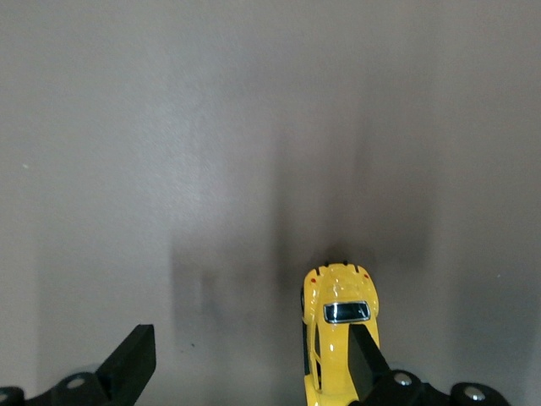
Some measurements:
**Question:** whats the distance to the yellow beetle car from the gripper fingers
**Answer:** Around 2in

